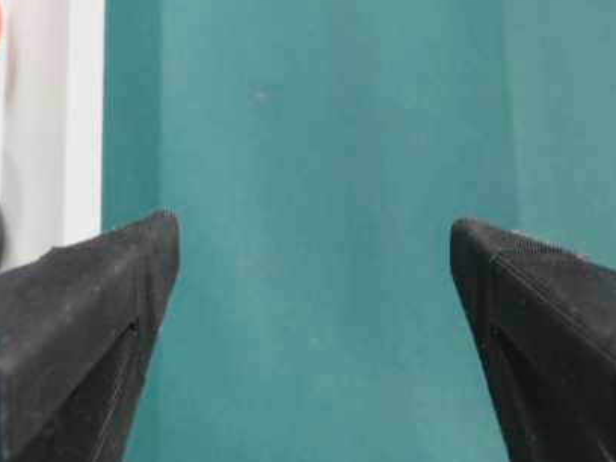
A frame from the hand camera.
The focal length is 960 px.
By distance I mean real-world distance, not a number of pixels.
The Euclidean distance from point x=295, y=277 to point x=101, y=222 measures 65 mm.
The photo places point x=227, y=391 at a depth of 298 mm.
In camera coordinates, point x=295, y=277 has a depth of 308 mm.
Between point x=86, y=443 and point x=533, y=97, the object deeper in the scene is point x=533, y=97.
